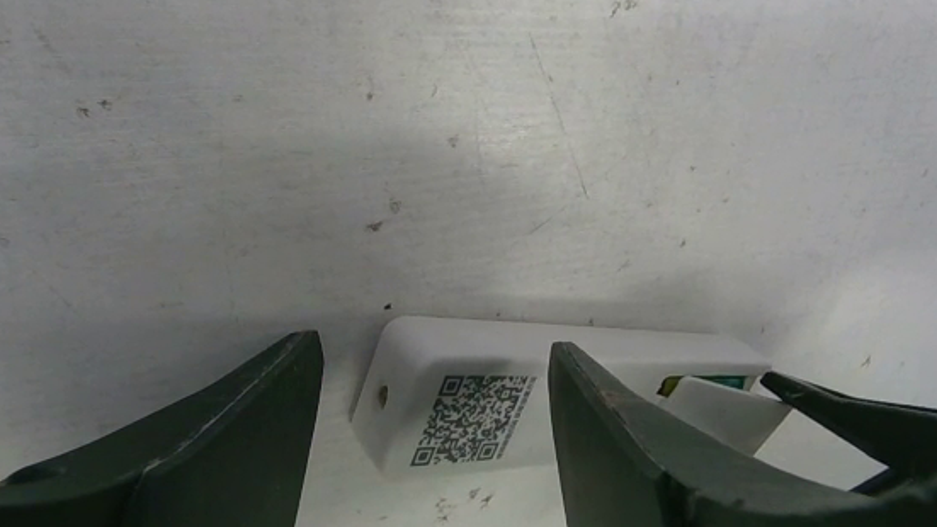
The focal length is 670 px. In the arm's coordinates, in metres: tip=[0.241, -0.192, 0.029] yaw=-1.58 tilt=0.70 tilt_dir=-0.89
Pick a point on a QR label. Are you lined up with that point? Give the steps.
QR label: pixel (475, 417)
Where the gripper would land if it went straight down: (431, 353)
Gap right in the image ~ 0.010 m
Gap up in the image ~ -0.021 m
Image right, in the arm's axes = (cos(yaw), sin(yaw)) = (cos(-1.58), sin(-1.58)) = (-0.009, -1.000)
Image up, in the arm's axes = (-sin(yaw), cos(yaw)) = (1.000, -0.009)
Move = gap right * image right + gap up * image up = 0.010 * (-0.009, -1.000) + (-0.021) * (1.000, -0.009) = (-0.021, -0.010) m
Goal = tip + move = (0.241, -0.192) + (-0.021, -0.010) = (0.220, -0.202) m
Length of the move = sqrt((-0.021)**2 + (-0.010)**2) = 0.023 m
Lined up (within 0.02 m)? 0.023 >= 0.02, so no
